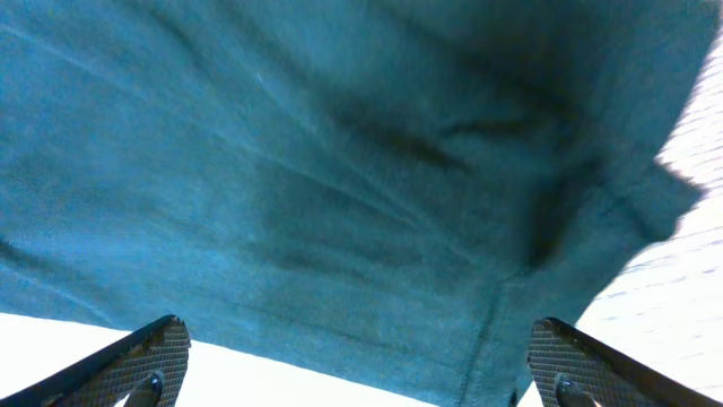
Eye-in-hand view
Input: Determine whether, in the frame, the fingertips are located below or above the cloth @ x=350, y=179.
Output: Below
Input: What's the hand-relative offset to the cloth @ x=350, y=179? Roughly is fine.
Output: Left by 0 cm, up by 2 cm and forward by 5 cm
